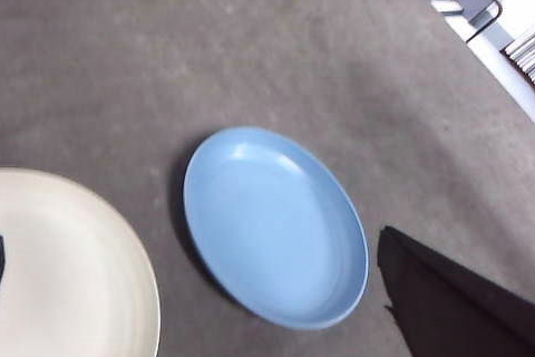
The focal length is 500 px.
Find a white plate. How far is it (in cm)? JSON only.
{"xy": [39, 283], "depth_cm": 36.9}
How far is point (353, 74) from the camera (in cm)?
74.5
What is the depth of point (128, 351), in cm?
36.4
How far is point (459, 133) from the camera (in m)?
0.785
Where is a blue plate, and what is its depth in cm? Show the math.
Location: (274, 224)
Edges: (208, 137), (340, 319)
Size in the image = √((340 - 208)² + (319 - 137)²) = 225 px
Actual size ≈ 20.2 cm
Depth = focal length · actual size / size in the image = 500 · 20.2 / 225 = 44.9 cm
